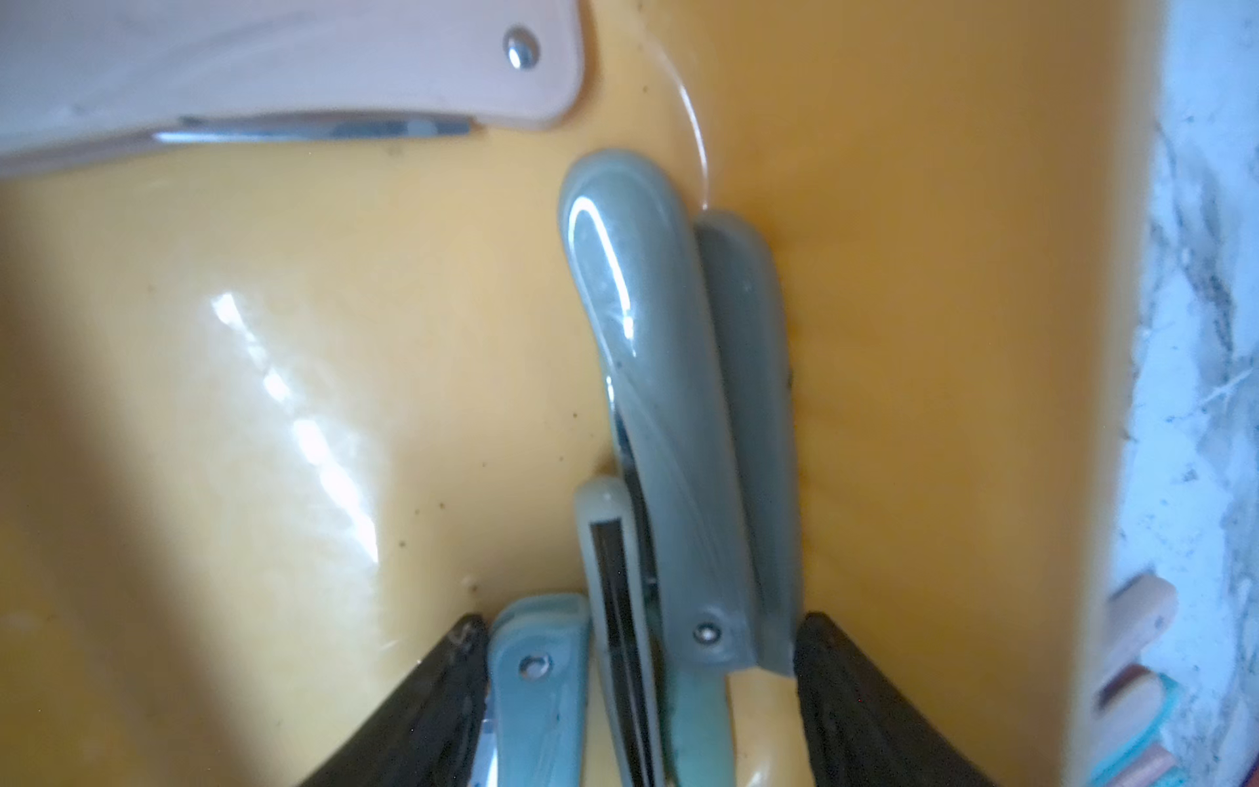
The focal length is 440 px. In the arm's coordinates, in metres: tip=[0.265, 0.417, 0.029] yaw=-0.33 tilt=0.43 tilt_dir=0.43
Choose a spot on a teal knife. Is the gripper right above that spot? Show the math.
Teal knife: pixel (539, 688)
Going straight down, the gripper lands at: (634, 643)
Gap right in the image ≈ -0.021 m
Gap up in the image ≈ -0.004 m
Image right, in the arm's axes = (cos(yaw), sin(yaw)) = (cos(-0.33), sin(-0.33)) = (0.946, -0.324)
Image up, in the arm's axes = (-sin(yaw), cos(yaw)) = (0.324, 0.946)
Move = gap right × image right + gap up × image up = -0.021 × (0.946, -0.324) + (-0.004) × (0.324, 0.946) = (-0.021, 0.003) m
Target = tip + move = (0.265, 0.417) + (-0.021, 0.003) = (0.244, 0.420) m
Length of the move = √((-0.021)² + 0.003²) = 0.021 m
Lined up (within 0.02 m)? 0.021 ≥ 0.02, so no
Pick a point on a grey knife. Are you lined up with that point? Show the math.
Grey knife: pixel (654, 382)
Going straight down, the gripper lands at: (634, 643)
Gap right in the image ≈ -0.001 m
Gap up in the image ≈ 0.055 m
Image right, in the arm's axes = (cos(yaw), sin(yaw)) = (cos(-0.33), sin(-0.33)) = (0.946, -0.324)
Image up, in the arm's axes = (-sin(yaw), cos(yaw)) = (0.324, 0.946)
Move = gap right × image right + gap up × image up = -0.001 × (0.946, -0.324) + 0.055 × (0.324, 0.946) = (0.017, 0.052) m
Target = tip + move = (0.265, 0.417) + (0.017, 0.052) = (0.282, 0.469) m
Length of the move = √(0.017² + 0.052²) = 0.055 m
Lined up (within 0.02 m)? 0.055 ≥ 0.02, so no
